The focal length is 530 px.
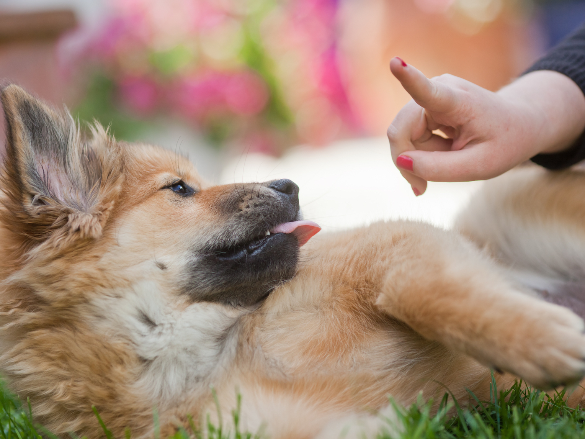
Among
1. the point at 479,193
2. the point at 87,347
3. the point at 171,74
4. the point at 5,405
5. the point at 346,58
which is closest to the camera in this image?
the point at 87,347

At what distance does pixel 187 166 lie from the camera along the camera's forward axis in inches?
95.0

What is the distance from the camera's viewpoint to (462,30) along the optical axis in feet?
28.7

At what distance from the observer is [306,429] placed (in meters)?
1.53

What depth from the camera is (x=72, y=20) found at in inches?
167

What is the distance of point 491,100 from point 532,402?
40.2 inches

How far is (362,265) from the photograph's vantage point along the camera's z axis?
1.89m

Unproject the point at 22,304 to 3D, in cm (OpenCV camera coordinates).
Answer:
(-91, 29, 177)

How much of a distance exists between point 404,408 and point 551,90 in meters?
1.49

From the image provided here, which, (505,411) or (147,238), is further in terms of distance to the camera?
(147,238)

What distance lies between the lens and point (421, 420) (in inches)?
55.3

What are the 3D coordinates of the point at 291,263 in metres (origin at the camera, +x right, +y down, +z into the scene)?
(-0.01, 0.17, 2.01)

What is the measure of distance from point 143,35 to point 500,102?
523 cm

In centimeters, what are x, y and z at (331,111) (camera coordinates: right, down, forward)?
(52, -144, 715)

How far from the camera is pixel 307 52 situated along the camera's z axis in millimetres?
6799

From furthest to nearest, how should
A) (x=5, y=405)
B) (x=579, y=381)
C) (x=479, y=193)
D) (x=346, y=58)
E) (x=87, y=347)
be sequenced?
1. (x=346, y=58)
2. (x=479, y=193)
3. (x=5, y=405)
4. (x=87, y=347)
5. (x=579, y=381)

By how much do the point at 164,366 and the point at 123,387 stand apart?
15 centimetres

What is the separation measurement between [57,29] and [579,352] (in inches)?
169

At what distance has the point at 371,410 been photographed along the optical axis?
5.29 ft

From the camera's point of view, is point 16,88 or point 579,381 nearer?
point 579,381

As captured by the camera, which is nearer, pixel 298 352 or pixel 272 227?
pixel 298 352

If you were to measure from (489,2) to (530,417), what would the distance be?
28.9ft

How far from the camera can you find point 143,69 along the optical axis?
6260mm
